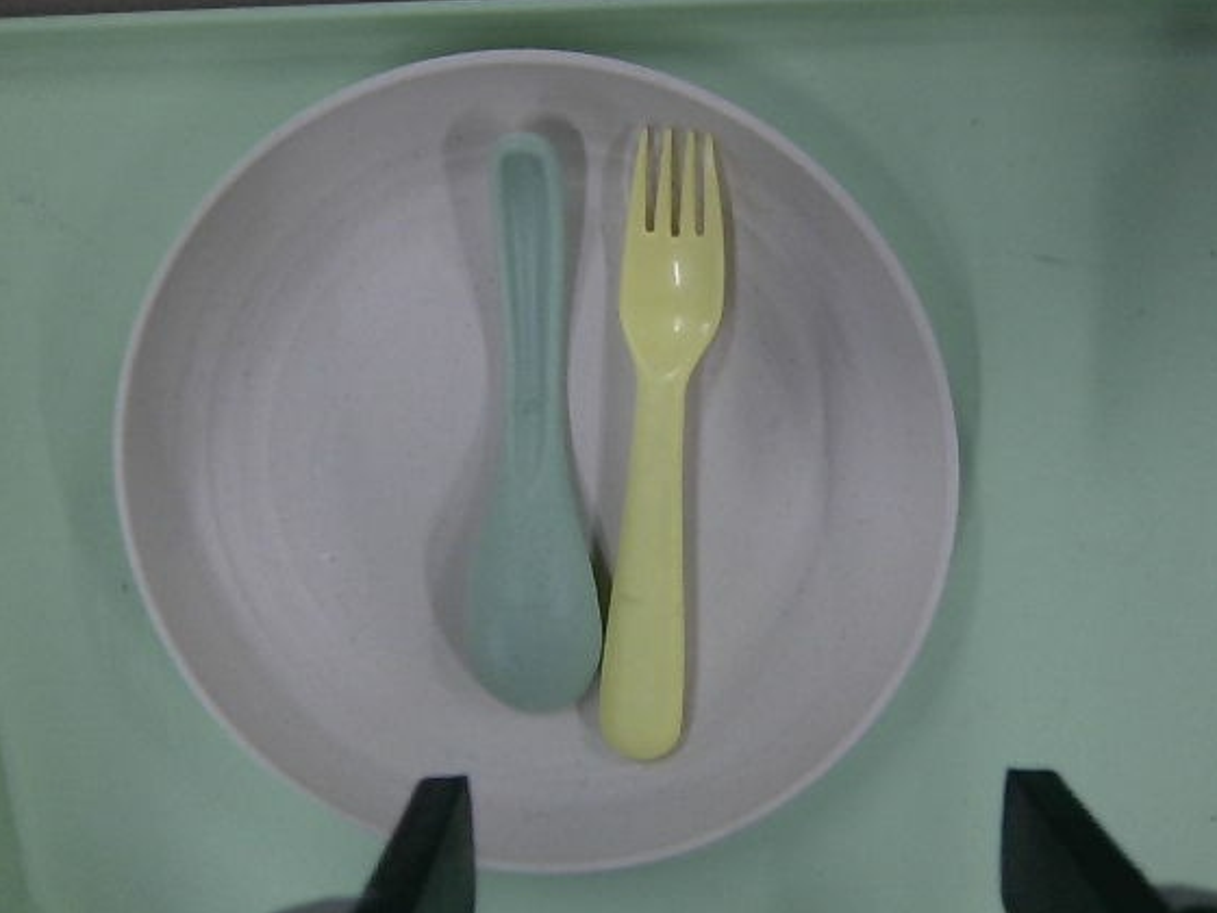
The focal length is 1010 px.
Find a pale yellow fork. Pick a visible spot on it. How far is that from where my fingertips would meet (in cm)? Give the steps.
Where the fingertips would meet: at (732, 809), depth ≈ 16.0 cm
Pale yellow fork: at (670, 266), depth ≈ 24.5 cm
Ahead = object depth - fingertip depth = 24.5 - 16.0 = 8.5 cm
Right of the fingertips ≈ -0.9 cm
Down from the fingertips ≈ -10.1 cm
Total distance = √(ahead² + right² + down²) = √(8.5² + (-0.9)² + (-10.1)²) = 13.2 cm
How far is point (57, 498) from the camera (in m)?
0.269
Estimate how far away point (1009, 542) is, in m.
0.271
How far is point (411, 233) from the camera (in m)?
0.251
